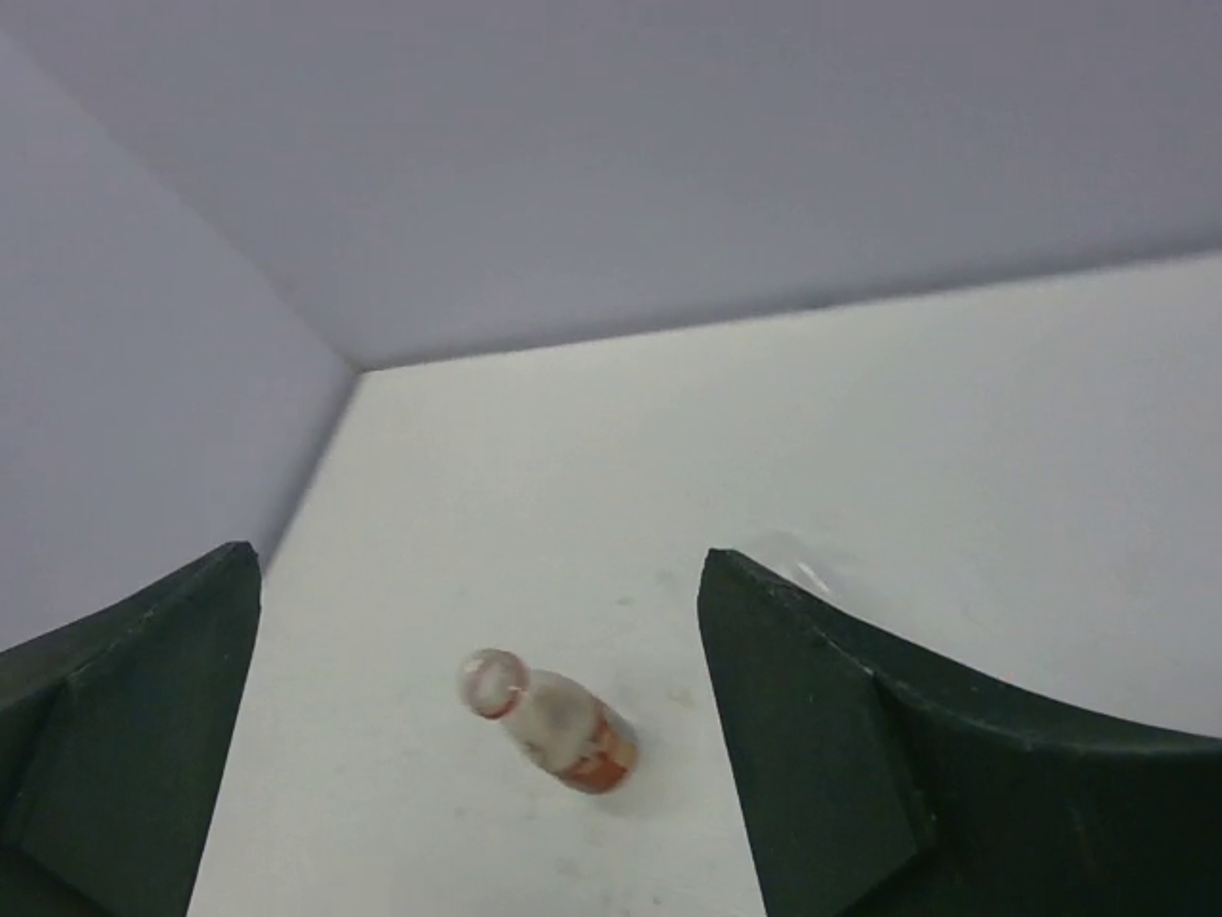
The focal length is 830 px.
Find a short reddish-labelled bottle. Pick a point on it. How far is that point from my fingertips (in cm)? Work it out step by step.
Where the fingertips would meet: pixel (477, 559), depth ~ 14.9 cm
Short reddish-labelled bottle: pixel (554, 723), depth ~ 49.9 cm
Ahead = object depth - fingertip depth = 49.9 - 14.9 = 35.0 cm
Right of the fingertips ~ 3.9 cm
Down from the fingertips ~ 14.2 cm
Distance = sqrt(ahead**2 + right**2 + down**2) = sqrt(35.0**2 + 3.9**2 + 14.2**2) = 38.0 cm
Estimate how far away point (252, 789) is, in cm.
73.8
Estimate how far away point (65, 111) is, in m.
0.782
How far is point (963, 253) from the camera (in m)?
0.611
